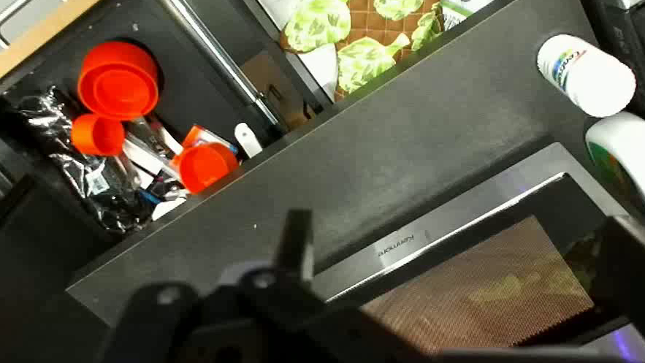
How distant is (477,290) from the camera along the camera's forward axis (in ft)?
1.672

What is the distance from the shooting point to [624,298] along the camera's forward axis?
5.50 inches

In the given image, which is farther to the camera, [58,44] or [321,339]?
[58,44]

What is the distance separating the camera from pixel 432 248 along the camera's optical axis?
59.1 centimetres

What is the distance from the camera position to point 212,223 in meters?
0.669

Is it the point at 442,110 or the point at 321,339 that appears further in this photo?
the point at 442,110

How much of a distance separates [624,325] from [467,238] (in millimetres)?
200

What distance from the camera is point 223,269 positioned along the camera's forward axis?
2.298 feet

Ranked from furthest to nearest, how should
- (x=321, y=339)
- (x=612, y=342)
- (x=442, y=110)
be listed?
(x=442, y=110), (x=612, y=342), (x=321, y=339)

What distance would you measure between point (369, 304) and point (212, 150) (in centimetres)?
30.5

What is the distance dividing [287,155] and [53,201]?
14.90 inches

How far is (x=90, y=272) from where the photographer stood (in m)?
0.711

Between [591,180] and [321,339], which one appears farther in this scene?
[591,180]

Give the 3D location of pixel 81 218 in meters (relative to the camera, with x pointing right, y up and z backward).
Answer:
(-0.329, -0.051, -0.765)

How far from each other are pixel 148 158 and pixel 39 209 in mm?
163

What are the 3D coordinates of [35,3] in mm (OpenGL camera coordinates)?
(-343, 214, -671)

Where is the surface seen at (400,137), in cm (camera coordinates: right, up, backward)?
(9.1, 5.1, -61.4)

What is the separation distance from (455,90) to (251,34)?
0.272 m

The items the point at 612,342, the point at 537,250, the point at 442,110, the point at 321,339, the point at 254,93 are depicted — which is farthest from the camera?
the point at 254,93

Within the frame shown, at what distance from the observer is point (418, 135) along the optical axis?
2.011 feet

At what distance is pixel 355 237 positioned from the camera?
2.211ft

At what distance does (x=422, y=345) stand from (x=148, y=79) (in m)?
0.452

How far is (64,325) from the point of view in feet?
2.307
